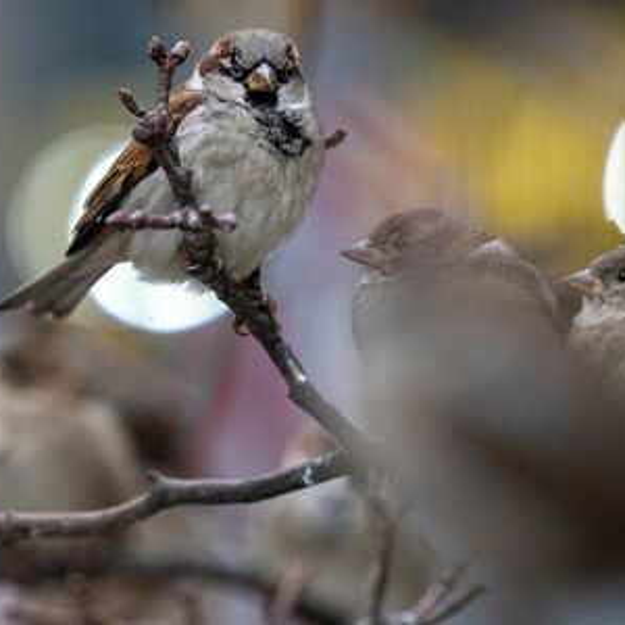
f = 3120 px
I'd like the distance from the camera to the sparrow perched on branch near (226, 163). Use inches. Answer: I'd say 39.2 in.
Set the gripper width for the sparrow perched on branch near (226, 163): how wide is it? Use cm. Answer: Roughly 6.1 cm.
